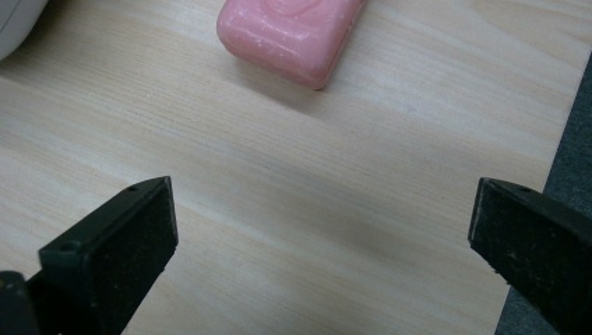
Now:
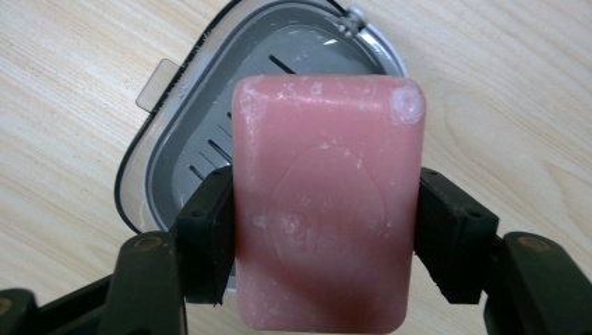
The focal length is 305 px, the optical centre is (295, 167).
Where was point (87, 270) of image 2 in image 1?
out of view
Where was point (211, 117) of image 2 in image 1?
out of view
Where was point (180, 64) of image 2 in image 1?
out of view
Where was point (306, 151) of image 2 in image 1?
out of view
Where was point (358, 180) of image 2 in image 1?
out of view
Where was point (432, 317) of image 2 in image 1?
[244, 151]
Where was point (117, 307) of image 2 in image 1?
on the gripper
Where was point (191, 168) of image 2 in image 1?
out of view
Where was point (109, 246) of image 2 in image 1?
out of view
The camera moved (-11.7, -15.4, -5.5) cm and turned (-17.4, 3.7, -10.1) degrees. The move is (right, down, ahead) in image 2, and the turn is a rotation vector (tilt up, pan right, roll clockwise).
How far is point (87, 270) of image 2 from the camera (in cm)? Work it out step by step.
In image 1: out of view, so can't triangulate
Depth by eye ≈ 19.6 cm
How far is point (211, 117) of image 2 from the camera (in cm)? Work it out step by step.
In image 1: out of view, so can't triangulate
Depth by eye ≈ 14.6 cm
